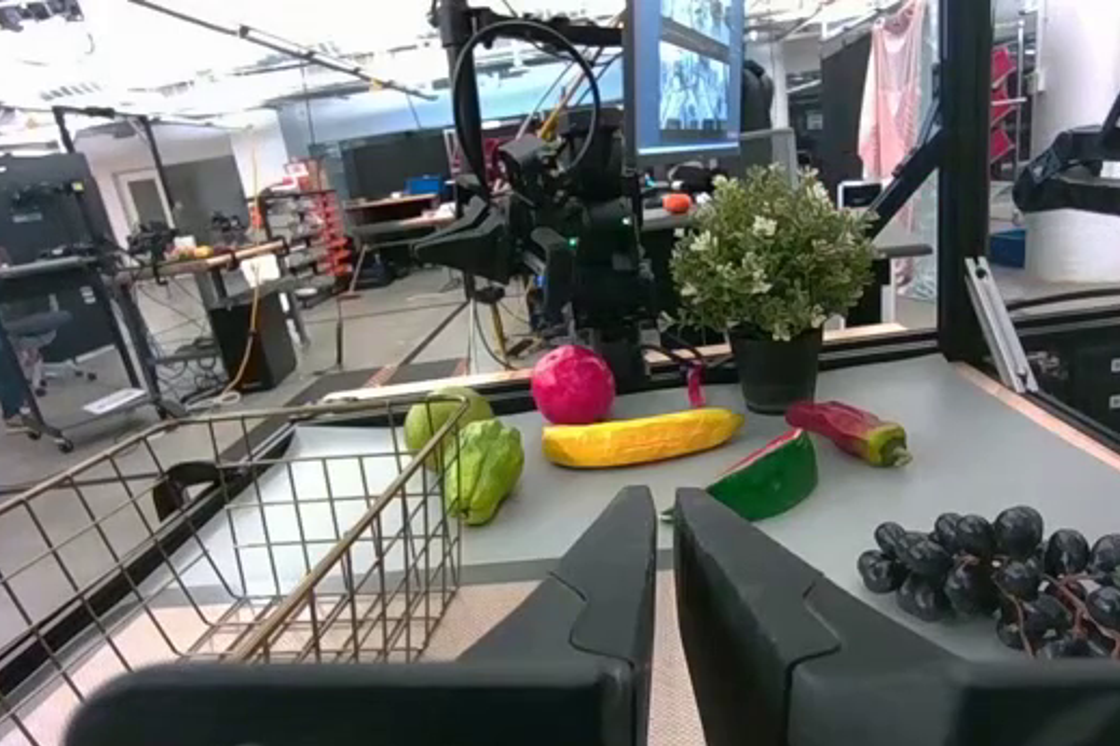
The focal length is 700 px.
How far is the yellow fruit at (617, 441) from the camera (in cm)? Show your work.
Actual size: about 13.5 cm
Opposite edges: (543, 450), (738, 428)
Apparent size = sqrt((738 - 543)^2 + (450 - 428)^2) = 196 px
Distance = focal length * actual size / apparent size = 700 * 13.5 / 196 = 48.2 cm
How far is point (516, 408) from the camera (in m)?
0.617
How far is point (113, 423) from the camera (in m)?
3.162
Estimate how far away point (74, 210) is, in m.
3.390
